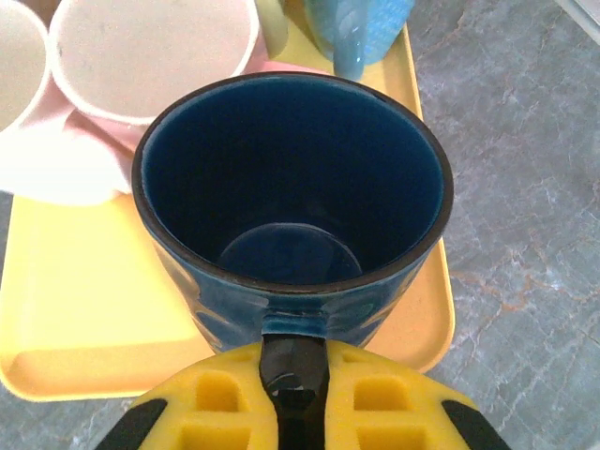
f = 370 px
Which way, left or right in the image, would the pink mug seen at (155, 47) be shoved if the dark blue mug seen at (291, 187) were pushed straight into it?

Left.

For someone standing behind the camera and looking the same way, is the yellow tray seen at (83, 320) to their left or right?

Left.

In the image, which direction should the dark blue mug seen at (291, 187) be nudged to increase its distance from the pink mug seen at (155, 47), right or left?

Right.

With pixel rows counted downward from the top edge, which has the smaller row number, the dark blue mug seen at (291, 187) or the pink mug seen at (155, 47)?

The pink mug.

